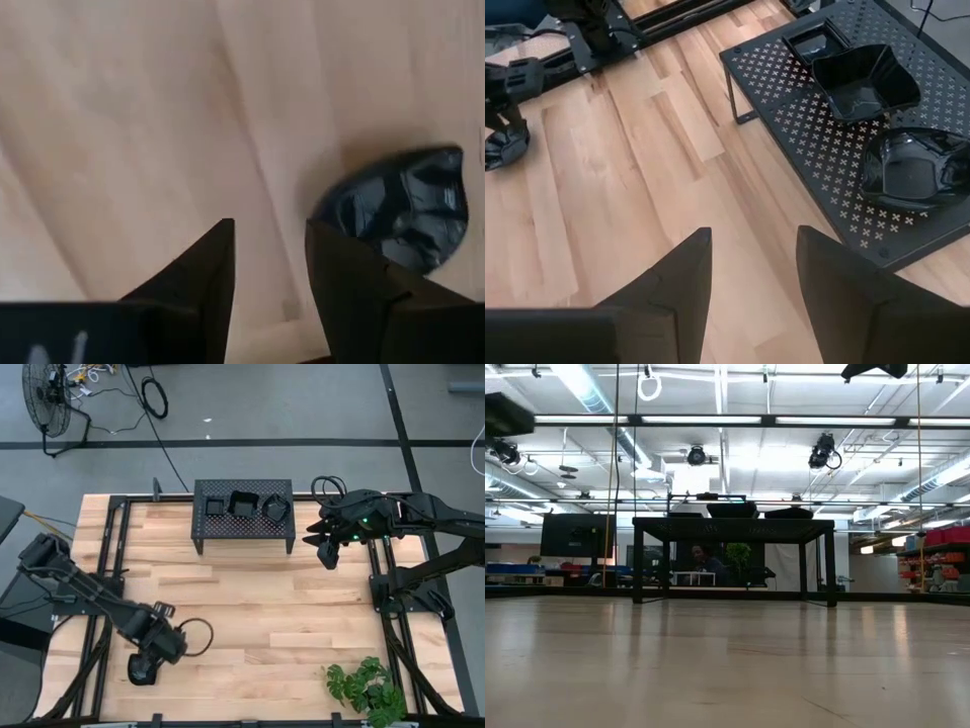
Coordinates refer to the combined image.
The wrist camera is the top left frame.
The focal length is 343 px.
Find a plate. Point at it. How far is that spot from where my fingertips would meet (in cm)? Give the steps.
Where the fingertips would meet: pixel (273, 236), depth ≈ 11.0 cm
Plate: pixel (398, 209), depth ≈ 18.7 cm
Forward = object depth - fingertip depth = 18.7 - 11.0 = 7.7 cm
Right of the fingertips ≈ 7.6 cm
Down from the fingertips ≈ -0.1 cm
Distance = sqrt(forward^2 + right^2 + down^2) = sqrt(7.7^2 + 7.6^2 + (-0.1)^2) = 10.8 cm
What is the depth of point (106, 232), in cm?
20.9
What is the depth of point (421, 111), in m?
0.19
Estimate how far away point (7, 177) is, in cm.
19.4
